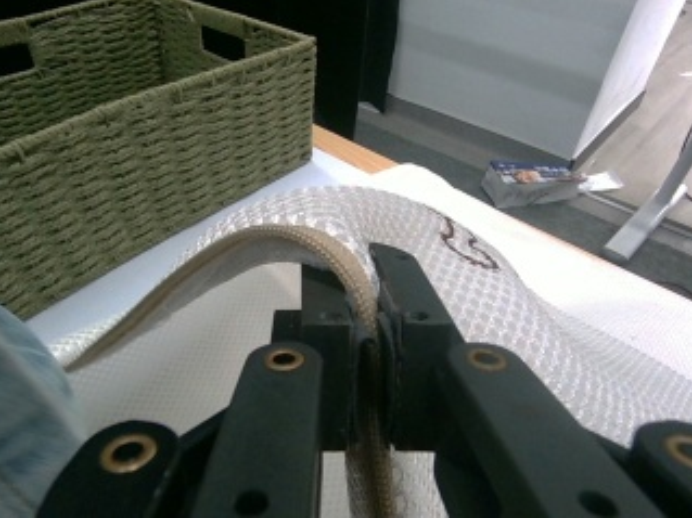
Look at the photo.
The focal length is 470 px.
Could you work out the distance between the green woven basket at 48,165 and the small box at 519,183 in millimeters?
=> about 1405 mm
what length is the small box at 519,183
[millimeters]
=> about 296 mm
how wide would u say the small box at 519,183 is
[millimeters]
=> about 126 mm
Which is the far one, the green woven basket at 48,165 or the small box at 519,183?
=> the small box
